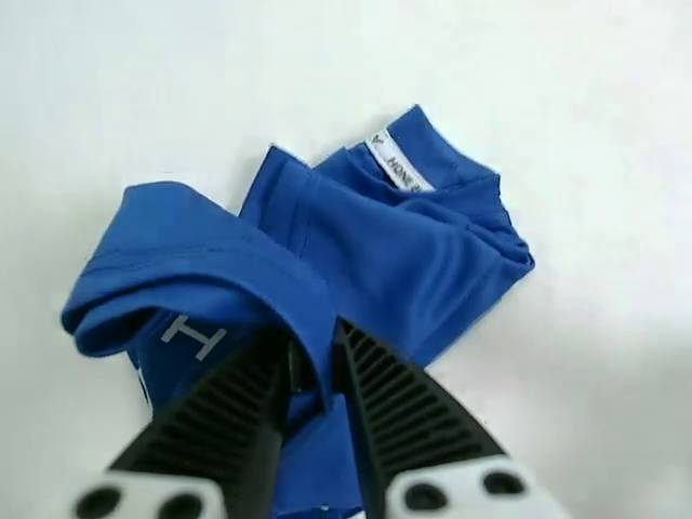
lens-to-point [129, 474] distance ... 0.077 meters
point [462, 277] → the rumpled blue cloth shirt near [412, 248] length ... 0.024 meters
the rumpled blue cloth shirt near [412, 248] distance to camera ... 0.182 meters
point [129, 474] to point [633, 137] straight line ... 0.215 meters
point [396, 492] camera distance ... 0.073 meters
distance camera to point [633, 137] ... 0.202 meters
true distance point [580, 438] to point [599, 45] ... 0.166 meters
